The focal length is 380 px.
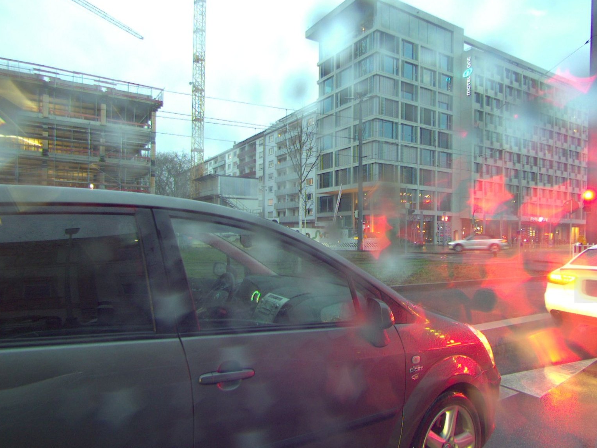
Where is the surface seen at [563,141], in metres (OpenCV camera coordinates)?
(54.24, -16.33, 83.04)

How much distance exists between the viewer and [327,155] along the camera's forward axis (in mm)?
64919

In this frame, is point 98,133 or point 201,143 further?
point 201,143

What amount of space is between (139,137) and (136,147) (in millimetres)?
6419

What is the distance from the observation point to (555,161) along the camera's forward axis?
3226 inches

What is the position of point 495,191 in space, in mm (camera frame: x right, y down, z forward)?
(33875, -5325, 69109)

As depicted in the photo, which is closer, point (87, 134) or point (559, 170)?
point (87, 134)

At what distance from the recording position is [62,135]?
141 ft

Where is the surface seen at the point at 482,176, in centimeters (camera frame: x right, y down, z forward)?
(3089, -765, 6716)

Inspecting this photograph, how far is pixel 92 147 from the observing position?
47.0 metres

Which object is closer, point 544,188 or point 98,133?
point 98,133

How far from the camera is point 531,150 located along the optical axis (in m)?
76.2

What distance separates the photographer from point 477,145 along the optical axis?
2663 inches

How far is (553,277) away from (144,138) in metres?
47.1

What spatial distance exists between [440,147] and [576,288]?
208 feet

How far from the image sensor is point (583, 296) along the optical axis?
18.2ft

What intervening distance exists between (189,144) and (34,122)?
28.7 m

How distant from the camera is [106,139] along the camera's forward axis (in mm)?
45582

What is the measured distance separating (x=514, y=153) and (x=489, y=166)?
9593 mm

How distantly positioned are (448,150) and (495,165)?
10.5 m

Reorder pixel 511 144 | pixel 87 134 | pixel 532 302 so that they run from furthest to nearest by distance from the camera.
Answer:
pixel 511 144
pixel 87 134
pixel 532 302

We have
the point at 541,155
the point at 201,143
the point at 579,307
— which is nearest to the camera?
the point at 579,307

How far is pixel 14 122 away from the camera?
35.1 metres
